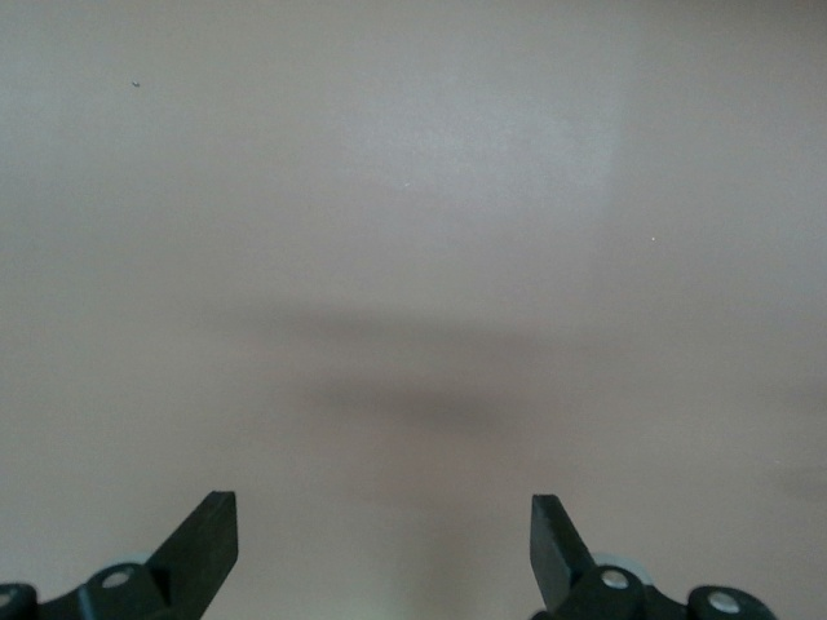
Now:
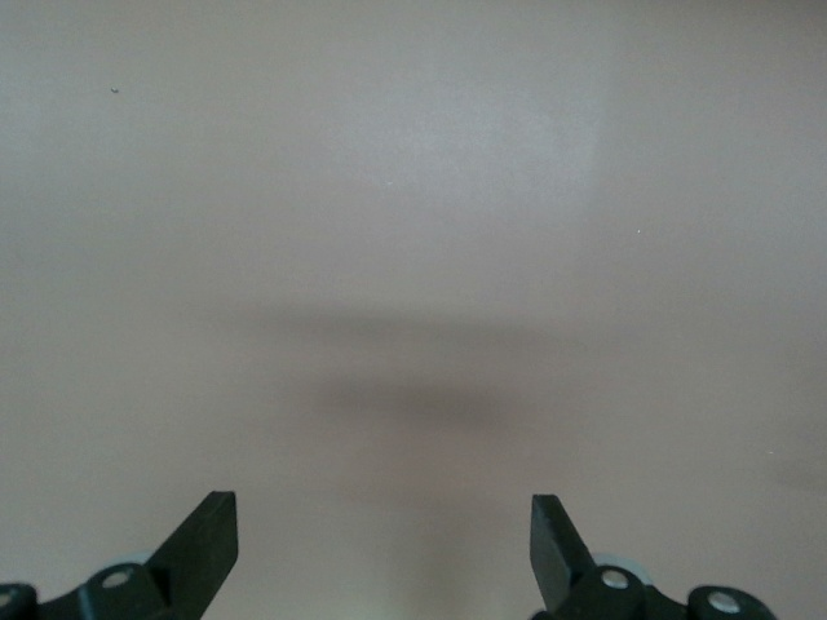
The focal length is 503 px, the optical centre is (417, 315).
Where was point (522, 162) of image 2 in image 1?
[539, 167]
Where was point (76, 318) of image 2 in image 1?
[89, 309]
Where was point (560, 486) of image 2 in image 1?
[560, 488]
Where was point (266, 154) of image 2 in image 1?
[285, 151]
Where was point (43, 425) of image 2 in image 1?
[52, 415]
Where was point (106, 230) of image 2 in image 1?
[122, 222]
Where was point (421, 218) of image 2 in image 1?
[438, 220]
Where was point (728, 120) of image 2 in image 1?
[743, 132]
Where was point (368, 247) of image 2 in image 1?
[384, 247]
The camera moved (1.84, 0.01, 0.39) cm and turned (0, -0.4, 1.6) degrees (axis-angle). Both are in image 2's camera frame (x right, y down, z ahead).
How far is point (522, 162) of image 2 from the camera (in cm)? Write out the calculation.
Same point in image 1: (539, 167)
Lens distortion: small
With the camera's turn undone = (539, 167) rotated by (0, 0.4, -1.6) degrees = (539, 163)
Parallax in x = 539 − 522 = 17 px
Pixels from centre = 539 − 417 = 122 px
Depth = (focal length × move right − pixels from centre × move ahead) / parallax = (503 × 1.84 − 122 × 0.39) / 17 = (925.52 − 47.58) / 17 = 877.94 / 17 = 51.6 cm
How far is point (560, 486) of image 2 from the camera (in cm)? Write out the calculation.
Same point in image 1: (560, 488)
Lens distortion: small
With the camera's turn undone = (560, 488) rotated by (0, 0.4, -1.6) degrees = (569, 484)
Parallax in x = 569 − 560 = 9 px, too small to triangulate
Depth by eye ≈ 58.2 cm
